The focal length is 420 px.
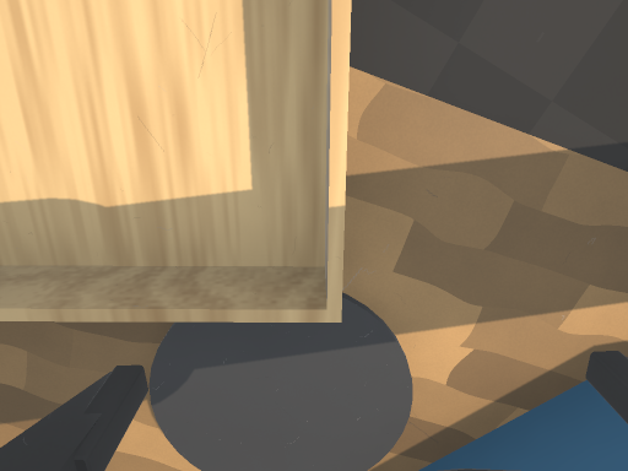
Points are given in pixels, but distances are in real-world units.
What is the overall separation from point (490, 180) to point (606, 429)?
0.321 feet

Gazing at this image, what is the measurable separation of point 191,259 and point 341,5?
0.302ft

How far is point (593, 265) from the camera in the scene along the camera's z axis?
14.8 cm

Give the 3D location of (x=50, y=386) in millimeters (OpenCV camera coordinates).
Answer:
(-105, 61, 167)

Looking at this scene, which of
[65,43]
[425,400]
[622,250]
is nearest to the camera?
[65,43]

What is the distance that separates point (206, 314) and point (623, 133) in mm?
140

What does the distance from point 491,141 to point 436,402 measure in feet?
0.344

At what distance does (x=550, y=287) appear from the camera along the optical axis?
151 mm

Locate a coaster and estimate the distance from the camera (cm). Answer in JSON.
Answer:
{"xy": [282, 393], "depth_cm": 16.3}

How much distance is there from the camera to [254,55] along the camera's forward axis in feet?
0.396

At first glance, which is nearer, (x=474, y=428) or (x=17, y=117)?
(x=17, y=117)

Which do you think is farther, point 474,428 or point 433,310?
point 474,428

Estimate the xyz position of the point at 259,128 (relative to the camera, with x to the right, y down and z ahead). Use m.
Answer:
(-0.017, -0.033, 0.128)

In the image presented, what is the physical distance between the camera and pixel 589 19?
0.395 feet

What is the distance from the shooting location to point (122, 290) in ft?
0.421

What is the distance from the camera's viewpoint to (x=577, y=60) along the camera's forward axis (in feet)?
0.408

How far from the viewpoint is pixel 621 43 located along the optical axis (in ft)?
0.402

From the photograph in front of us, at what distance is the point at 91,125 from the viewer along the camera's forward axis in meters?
0.128
